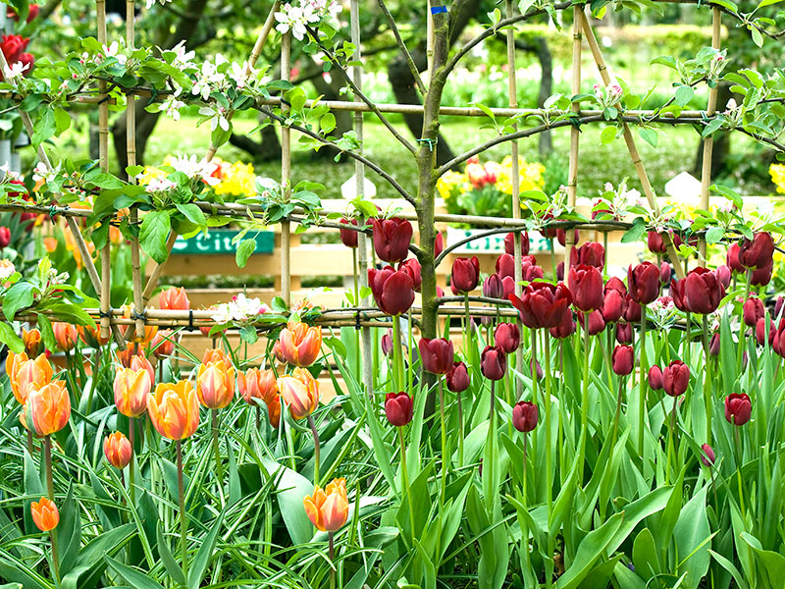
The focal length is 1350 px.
Query: Tell me the distance from the viewpoint to the orange tulip located at 174,409. Roughly is fine.
Result: The camera depth at the orange tulip located at 174,409 is 1.4 m.
Query: Width of the vertical bamboo stake located at 285,173 greater than 0.026 m? True or false?
Result: False
Query: Verify: width of the orange tulip located at 174,409 > 0.1 m? True or false?
Result: False
Query: Which one is farther, camera-wise: the green sign located at 222,242 or the vertical bamboo stake located at 285,173?
Result: Between the vertical bamboo stake located at 285,173 and the green sign located at 222,242, the one that lies farther from the camera is the green sign.
